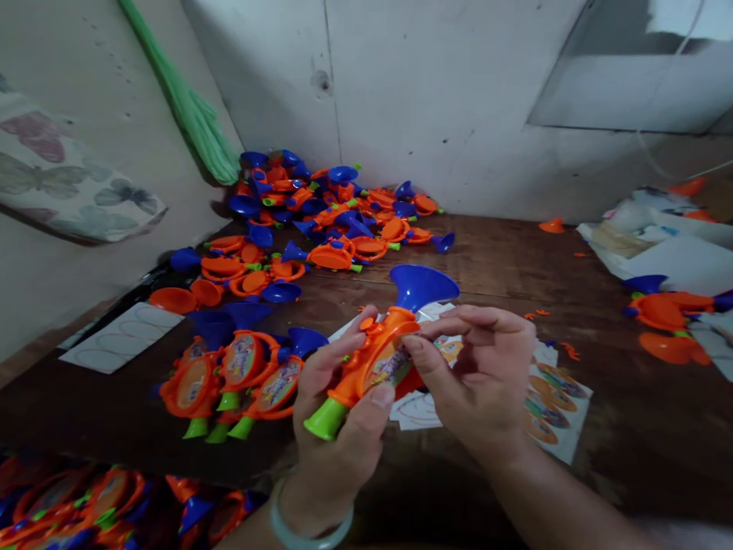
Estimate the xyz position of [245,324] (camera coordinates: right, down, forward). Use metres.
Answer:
(-0.177, 0.096, 0.366)

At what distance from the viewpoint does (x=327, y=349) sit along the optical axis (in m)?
0.157

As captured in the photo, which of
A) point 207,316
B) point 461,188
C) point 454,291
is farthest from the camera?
point 461,188

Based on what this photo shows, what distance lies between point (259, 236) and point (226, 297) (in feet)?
0.675

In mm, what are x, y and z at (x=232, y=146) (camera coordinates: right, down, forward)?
(-331, -423, 612)

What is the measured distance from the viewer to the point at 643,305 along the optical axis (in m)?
0.441

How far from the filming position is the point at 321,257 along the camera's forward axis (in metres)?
0.505

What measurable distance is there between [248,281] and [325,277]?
0.152 m

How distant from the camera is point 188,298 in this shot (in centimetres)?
47.9

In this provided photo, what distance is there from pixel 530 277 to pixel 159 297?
770 mm

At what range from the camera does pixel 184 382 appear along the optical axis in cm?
31.5

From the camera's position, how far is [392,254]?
602 mm

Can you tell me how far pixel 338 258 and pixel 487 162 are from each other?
0.518 meters

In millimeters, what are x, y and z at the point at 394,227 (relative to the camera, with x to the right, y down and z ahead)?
(72, -161, 609)

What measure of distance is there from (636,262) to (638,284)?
9.9 cm

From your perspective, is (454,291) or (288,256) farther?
(288,256)

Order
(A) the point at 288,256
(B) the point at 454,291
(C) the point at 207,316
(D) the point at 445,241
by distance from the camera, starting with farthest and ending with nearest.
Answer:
(D) the point at 445,241, (A) the point at 288,256, (C) the point at 207,316, (B) the point at 454,291

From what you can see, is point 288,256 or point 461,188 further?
point 461,188

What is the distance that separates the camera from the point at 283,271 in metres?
0.515

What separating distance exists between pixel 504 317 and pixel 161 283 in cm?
62.6

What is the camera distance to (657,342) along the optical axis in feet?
1.276

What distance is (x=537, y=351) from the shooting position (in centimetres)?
38.6

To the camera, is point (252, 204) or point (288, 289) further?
point (252, 204)
